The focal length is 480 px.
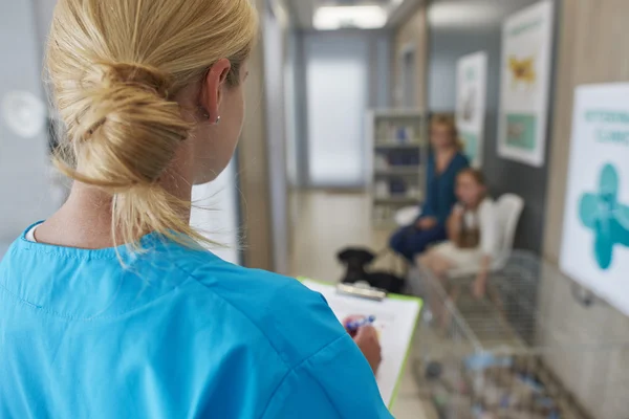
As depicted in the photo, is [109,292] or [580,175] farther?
[580,175]

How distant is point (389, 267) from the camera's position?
4121 mm

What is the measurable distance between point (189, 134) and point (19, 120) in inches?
33.3

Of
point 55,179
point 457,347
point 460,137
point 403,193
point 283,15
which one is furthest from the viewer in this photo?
point 403,193

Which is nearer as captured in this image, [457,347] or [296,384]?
[296,384]

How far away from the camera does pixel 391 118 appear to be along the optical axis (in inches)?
217

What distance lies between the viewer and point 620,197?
1.66 m

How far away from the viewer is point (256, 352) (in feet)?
1.56

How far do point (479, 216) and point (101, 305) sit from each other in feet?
8.42

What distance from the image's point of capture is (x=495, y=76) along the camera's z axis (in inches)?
125

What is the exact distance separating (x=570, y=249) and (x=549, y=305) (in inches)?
15.7

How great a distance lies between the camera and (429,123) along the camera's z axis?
4.41m

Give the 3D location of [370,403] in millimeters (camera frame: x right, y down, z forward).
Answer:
(62, 217, 538)

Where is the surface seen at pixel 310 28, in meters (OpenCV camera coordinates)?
(-0.06, -2.92, 7.80)

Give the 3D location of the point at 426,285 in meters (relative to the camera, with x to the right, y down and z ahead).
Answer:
(0.54, 0.37, 2.34)

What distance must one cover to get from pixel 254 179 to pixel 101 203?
1.67m

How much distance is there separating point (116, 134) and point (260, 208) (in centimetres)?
191

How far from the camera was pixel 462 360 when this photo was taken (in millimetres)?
1832

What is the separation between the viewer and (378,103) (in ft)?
26.5

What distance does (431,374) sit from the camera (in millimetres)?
2178

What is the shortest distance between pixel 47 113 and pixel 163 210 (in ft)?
2.75

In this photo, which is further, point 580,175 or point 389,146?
point 389,146

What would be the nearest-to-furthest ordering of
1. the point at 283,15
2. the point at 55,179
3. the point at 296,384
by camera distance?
the point at 296,384 → the point at 55,179 → the point at 283,15
